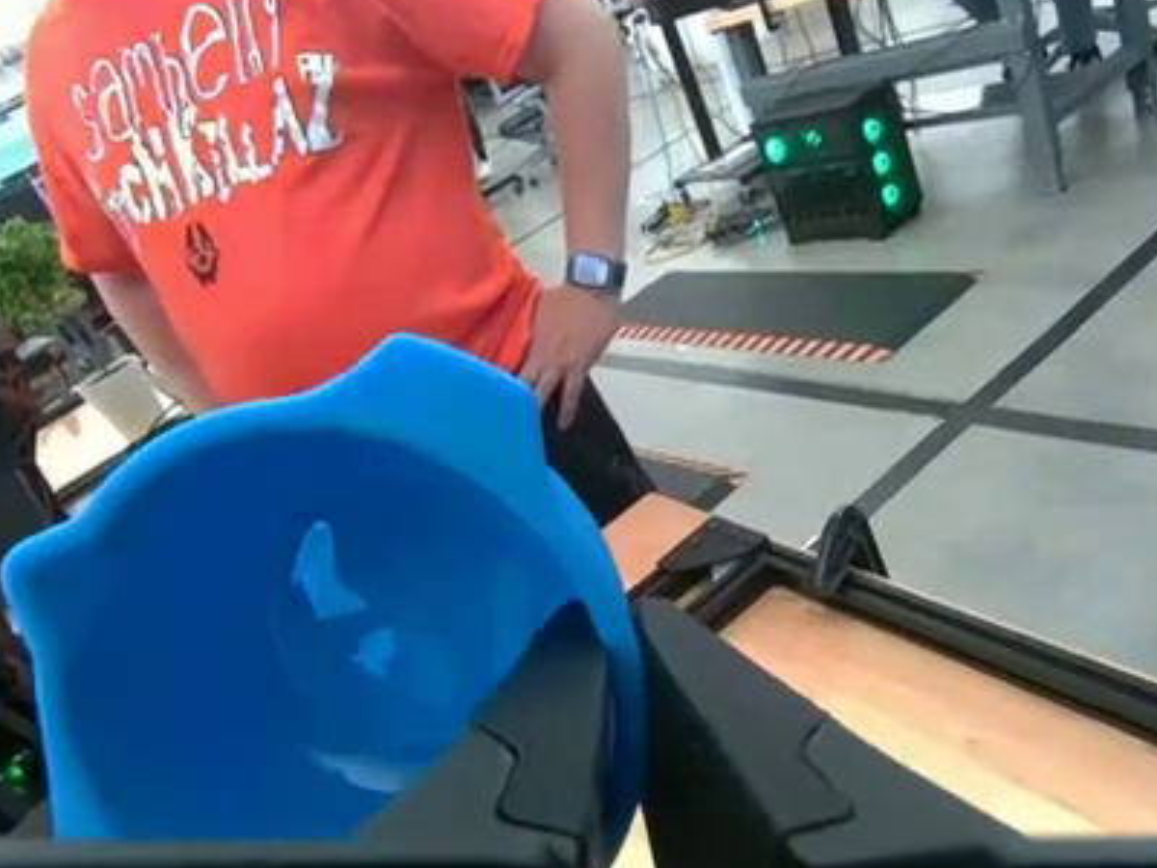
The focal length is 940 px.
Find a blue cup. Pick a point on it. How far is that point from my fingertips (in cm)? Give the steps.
Where the fingertips would meet: pixel (633, 638), depth ~ 10.9 cm
Blue cup: pixel (296, 591), depth ~ 12.8 cm
Ahead = object depth - fingertip depth = 12.8 - 10.9 = 1.9 cm
Right of the fingertips ~ -4.4 cm
Down from the fingertips ~ -0.3 cm
Straight-line distance = sqrt(ahead**2 + right**2 + down**2) = sqrt(1.9**2 + (-4.4)**2 + (-0.3)**2) = 4.8 cm
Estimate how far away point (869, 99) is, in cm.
291.1
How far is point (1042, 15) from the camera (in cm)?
318.4
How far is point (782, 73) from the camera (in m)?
3.34
